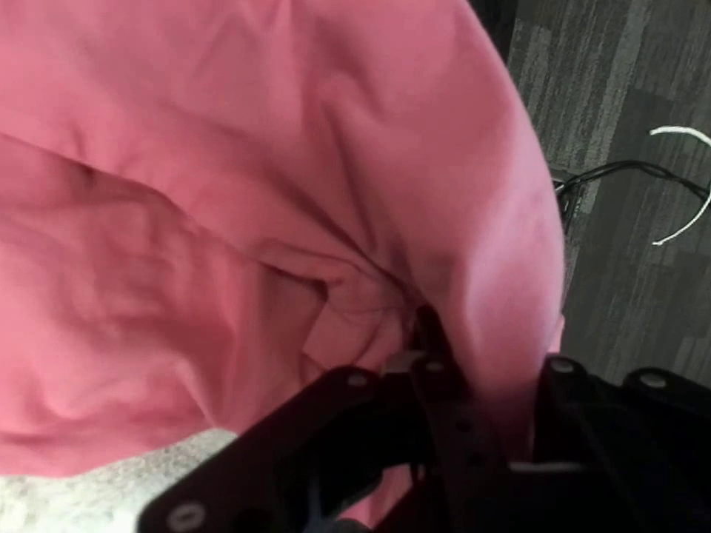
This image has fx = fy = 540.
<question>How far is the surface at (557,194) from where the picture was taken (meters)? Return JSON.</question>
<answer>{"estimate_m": 1.47}</answer>
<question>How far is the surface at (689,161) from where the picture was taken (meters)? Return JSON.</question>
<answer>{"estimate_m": 1.60}</answer>
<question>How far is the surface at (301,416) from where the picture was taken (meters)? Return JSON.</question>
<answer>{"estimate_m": 0.11}</answer>
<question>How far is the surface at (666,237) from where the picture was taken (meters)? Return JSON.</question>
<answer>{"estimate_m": 1.66}</answer>
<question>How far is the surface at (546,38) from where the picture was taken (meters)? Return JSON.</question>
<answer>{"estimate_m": 1.33}</answer>
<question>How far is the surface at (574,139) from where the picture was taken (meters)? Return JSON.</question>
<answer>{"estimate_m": 1.44}</answer>
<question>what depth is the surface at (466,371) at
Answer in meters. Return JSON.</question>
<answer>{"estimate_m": 0.13}</answer>
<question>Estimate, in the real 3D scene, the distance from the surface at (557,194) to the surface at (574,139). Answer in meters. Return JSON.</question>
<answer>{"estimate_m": 0.15}</answer>
